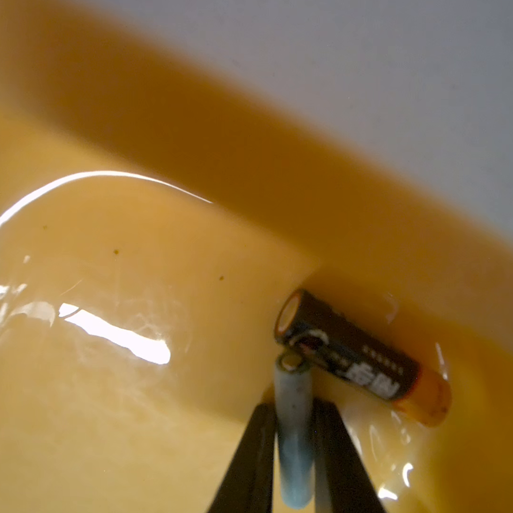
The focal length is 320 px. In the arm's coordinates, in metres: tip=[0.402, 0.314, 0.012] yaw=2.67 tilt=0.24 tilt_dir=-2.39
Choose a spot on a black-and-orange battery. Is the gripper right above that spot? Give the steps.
Black-and-orange battery: at (363, 359)
Where the gripper would land: (290, 419)
Offset right in the picture ≈ 0.017 m
Offset up in the picture ≈ 0.027 m
Picture right, in the arm's axes = (cos(yaw), sin(yaw)) = (cos(2.67), sin(2.67)) = (-0.891, 0.454)
Picture up, in the arm's axes = (-sin(yaw), cos(yaw)) = (-0.454, -0.891)
Move = offset right * picture right + offset up * picture up = 0.017 * (-0.891, 0.454) + 0.027 * (-0.454, -0.891) = (-0.027, -0.016) m
New position = tip + move = (0.402, 0.314) + (-0.027, -0.016) = (0.375, 0.298) m
Distance to move = sqrt((-0.027)^2 + (-0.016)^2) = 0.031 m
Lined up (within 0.02 m)? 0.031 >= 0.02, so no
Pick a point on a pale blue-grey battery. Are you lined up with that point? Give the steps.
Pale blue-grey battery: at (295, 427)
Where the gripper would land: (290, 419)
Offset right in the picture ≈ 0.000 m
Offset up in the picture ≈ 0.006 m, after correcting for the viewing angle (in raw pixels, the point is below the landing spot)
Picture right, in the arm's axes = (cos(yaw), sin(yaw)) = (cos(2.67), sin(2.67)) = (-0.891, 0.454)
Picture up, in the arm's axes = (-sin(yaw), cos(yaw)) = (-0.454, -0.891)
Move = offset right * picture right + offset up * picture up = 0.000 * (-0.891, 0.454) + 0.006 * (-0.454, -0.891) = (-0.003, -0.005) m
New position = tip + move = (0.402, 0.314) + (-0.003, -0.005) = (0.399, 0.309) m
Distance to move = sqrt((-0.003)^2 + (-0.005)^2) = 0.006 m
Lined up (within 0.02 m)? 0.006 < 0.02, so yes
